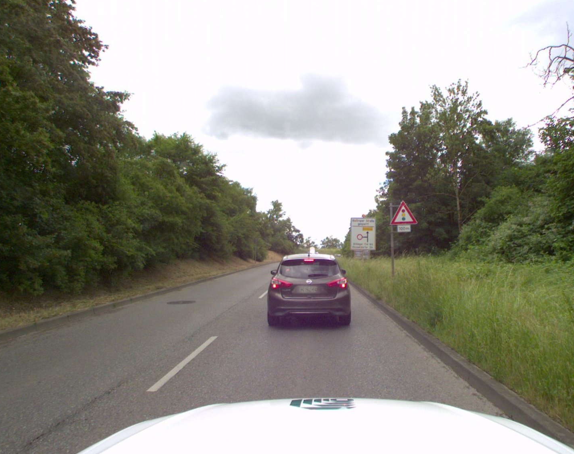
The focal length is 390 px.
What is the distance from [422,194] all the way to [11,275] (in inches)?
1270

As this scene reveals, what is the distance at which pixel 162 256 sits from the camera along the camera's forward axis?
19.8 m

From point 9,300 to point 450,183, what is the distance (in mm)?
30981

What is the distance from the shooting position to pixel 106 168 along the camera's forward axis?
1626 centimetres

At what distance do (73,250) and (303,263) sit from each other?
759cm

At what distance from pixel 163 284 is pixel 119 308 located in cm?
556

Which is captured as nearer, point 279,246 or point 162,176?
point 162,176

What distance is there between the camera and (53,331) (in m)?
7.94

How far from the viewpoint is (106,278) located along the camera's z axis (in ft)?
49.1

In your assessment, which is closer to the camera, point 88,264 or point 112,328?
point 112,328

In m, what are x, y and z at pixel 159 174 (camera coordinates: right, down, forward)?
(-6.39, -2.54, 20.51)

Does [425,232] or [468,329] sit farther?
[425,232]

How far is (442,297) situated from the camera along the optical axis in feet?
22.5

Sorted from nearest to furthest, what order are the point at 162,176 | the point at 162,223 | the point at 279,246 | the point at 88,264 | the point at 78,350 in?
the point at 78,350
the point at 88,264
the point at 162,223
the point at 162,176
the point at 279,246

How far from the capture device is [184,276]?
21.5m

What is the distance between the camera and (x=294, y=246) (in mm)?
78055

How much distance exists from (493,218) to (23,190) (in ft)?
77.0

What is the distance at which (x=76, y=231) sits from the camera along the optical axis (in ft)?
43.5

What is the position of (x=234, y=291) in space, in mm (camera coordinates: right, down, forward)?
(-2001, 2524, 15282)

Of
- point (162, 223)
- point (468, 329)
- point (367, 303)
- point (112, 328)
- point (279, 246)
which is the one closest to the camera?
point (468, 329)

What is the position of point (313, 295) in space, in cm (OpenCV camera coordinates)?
(57, 138, 785)

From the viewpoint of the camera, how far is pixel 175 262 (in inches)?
905

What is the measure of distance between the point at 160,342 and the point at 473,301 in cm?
511
